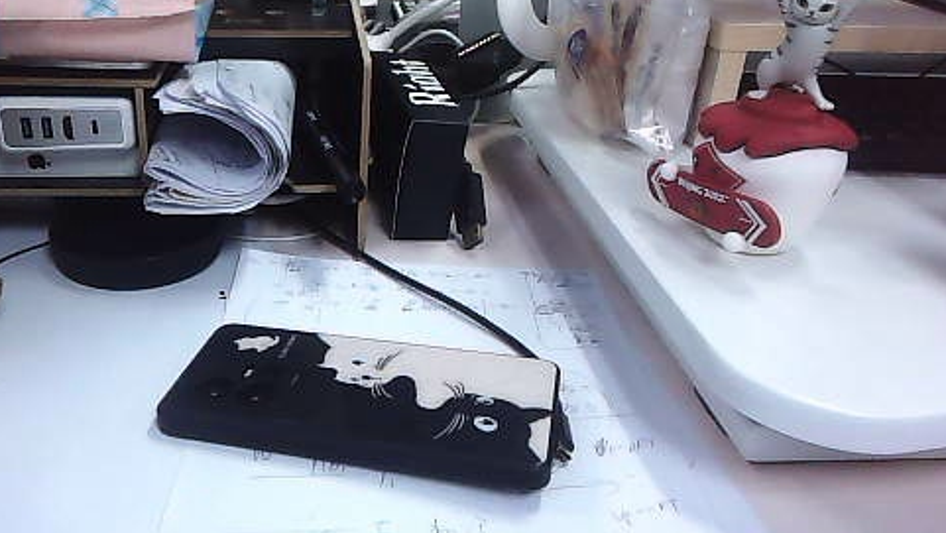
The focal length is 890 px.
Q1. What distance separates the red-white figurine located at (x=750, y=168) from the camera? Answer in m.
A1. Roughly 0.386 metres

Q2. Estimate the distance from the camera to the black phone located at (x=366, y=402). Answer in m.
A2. Roughly 0.386 metres

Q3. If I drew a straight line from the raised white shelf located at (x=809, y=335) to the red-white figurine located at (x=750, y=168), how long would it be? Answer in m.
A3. Roughly 0.074 metres

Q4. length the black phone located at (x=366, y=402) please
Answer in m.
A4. Roughly 0.172 metres

